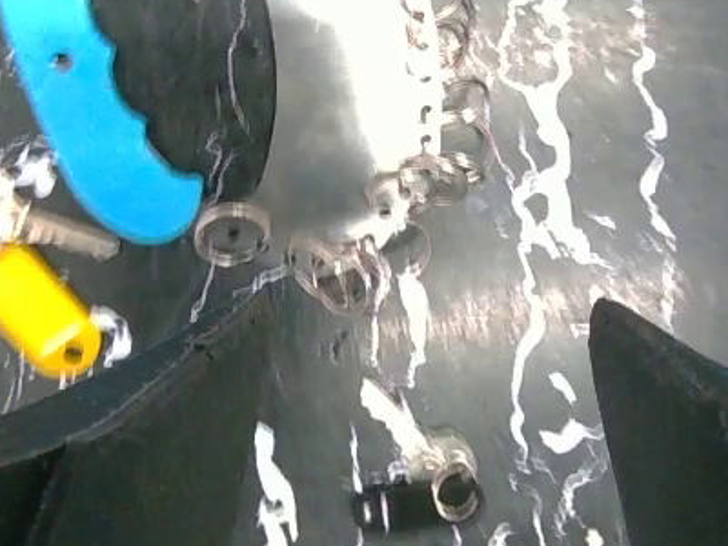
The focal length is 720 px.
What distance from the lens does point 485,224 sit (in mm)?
241

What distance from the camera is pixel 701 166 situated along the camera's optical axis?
0.240 metres

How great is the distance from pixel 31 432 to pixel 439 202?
172 mm

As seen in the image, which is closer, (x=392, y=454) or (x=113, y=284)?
(x=113, y=284)

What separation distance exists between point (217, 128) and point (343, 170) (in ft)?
0.135

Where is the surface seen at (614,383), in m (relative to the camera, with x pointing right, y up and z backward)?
(0.045, -0.020, -0.124)

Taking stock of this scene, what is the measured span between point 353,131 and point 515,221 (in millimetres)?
63

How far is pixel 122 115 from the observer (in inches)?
8.63

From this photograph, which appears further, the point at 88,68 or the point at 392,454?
the point at 392,454

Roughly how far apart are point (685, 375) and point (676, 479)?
0.046 ft

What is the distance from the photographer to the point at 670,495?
9.4 cm

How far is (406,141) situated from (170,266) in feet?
0.284

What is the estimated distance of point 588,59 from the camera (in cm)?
22.7

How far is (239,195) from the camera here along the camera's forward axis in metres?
0.233

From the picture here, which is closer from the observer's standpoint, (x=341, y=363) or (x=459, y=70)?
(x=459, y=70)

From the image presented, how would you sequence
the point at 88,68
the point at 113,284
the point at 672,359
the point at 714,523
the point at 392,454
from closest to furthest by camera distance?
the point at 714,523 → the point at 672,359 → the point at 88,68 → the point at 113,284 → the point at 392,454

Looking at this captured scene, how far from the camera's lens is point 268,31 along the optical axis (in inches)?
8.66

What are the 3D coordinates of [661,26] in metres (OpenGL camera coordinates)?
(0.100, 0.083, -0.226)

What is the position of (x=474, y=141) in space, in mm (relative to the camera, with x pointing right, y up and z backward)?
(37, 44, -232)

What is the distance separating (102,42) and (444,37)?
10.3 centimetres

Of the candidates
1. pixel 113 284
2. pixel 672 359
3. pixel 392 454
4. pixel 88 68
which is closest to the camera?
pixel 672 359

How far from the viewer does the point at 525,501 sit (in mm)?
271

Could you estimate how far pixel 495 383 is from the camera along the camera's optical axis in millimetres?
257
